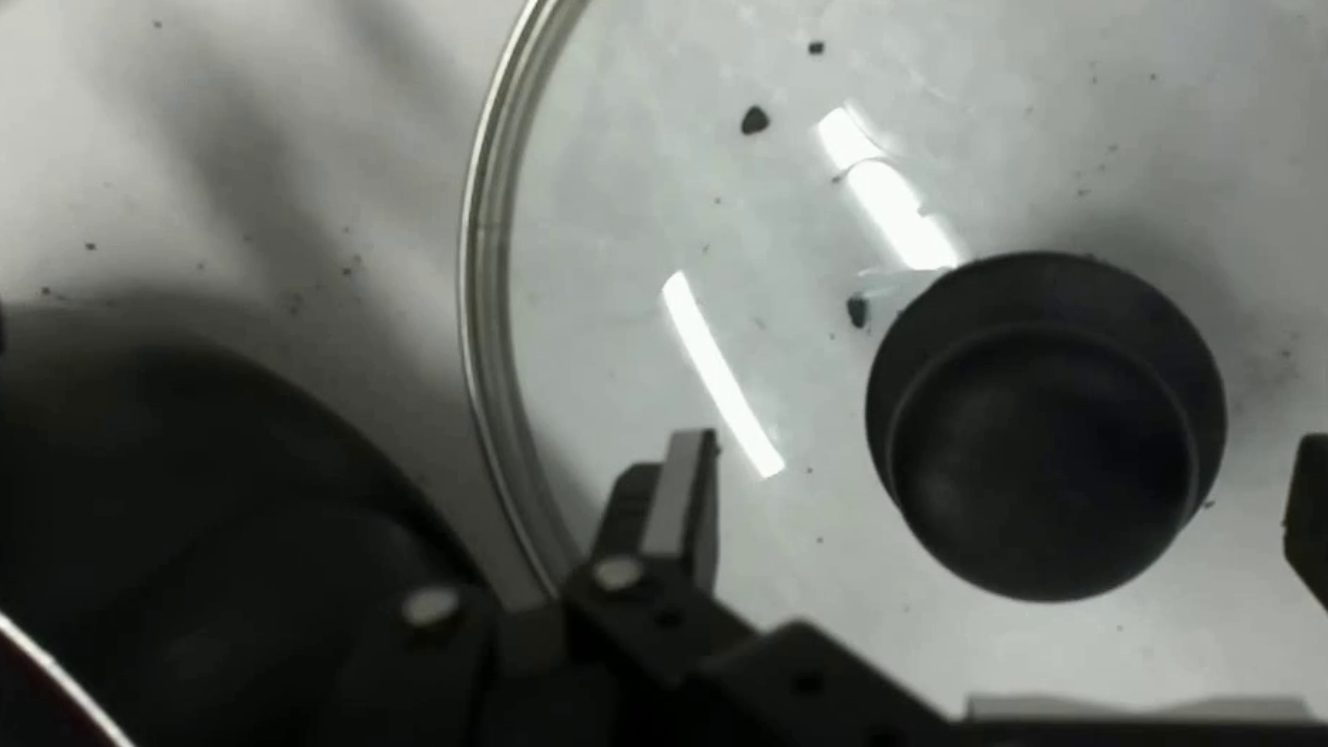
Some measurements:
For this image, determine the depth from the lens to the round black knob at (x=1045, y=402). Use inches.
6.1 in
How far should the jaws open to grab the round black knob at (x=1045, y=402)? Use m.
0.055 m
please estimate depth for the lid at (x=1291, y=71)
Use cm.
18.4 cm
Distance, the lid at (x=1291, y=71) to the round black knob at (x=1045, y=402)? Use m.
0.081 m
